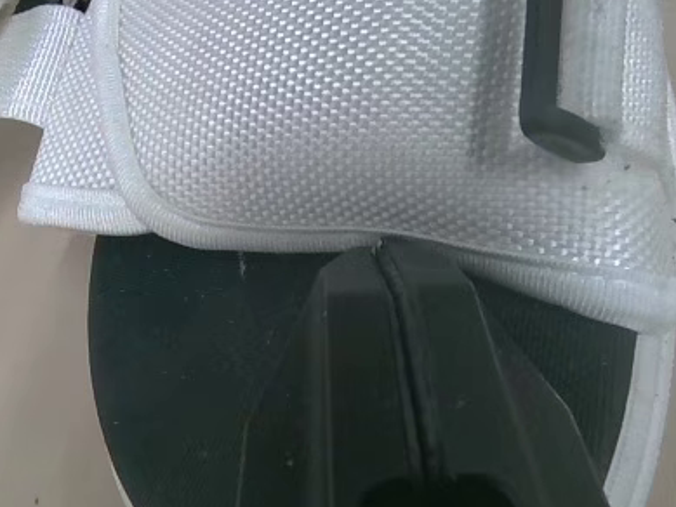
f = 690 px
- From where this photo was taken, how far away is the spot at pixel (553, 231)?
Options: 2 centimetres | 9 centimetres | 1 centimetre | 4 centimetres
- 9 centimetres
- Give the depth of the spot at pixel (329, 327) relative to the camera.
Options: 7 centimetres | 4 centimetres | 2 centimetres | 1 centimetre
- 7 centimetres
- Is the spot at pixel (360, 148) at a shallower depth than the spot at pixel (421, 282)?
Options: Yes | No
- No
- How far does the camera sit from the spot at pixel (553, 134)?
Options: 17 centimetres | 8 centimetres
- 8 centimetres
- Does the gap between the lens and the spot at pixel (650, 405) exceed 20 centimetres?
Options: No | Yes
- No
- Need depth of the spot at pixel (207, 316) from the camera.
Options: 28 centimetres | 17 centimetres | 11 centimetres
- 11 centimetres
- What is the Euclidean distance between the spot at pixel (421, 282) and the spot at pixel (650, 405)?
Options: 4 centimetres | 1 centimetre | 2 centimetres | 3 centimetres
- 4 centimetres
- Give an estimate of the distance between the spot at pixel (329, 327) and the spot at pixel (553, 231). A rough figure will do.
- 4 centimetres
